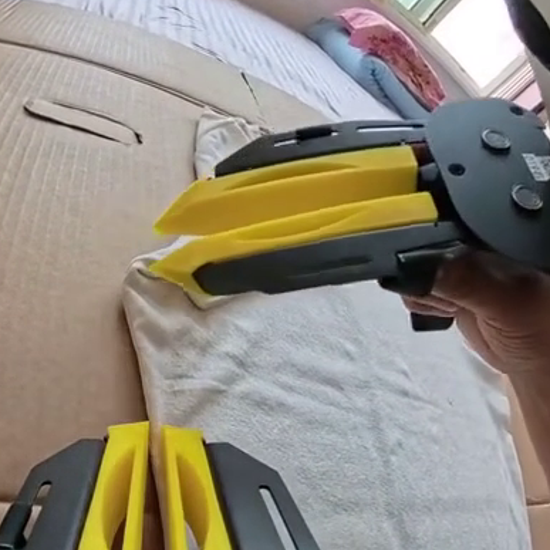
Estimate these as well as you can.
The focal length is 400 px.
Operator: What depth would a depth sensor at the camera report for the point at (154,104)? Answer in cm.
Robot: 53.0
Operator: What's nearer the camera in this picture, the point at (400,324) or the point at (211,91)?
Robot: point at (400,324)
Operator: Quick one: depth of the point at (34,338)? Answer in cm.
Robot: 21.2
Operator: How far does the point at (367,444) lie from the point of view of this shot? Answer in cm.
Robot: 34.8
Operator: From the camera's point of view, which is nearer: the point at (57,353) or the point at (476,499)?
Robot: point at (57,353)
Operator: Distance from the point at (367,444) to the point at (400,324)? Answer in cm.
Robot: 21.8
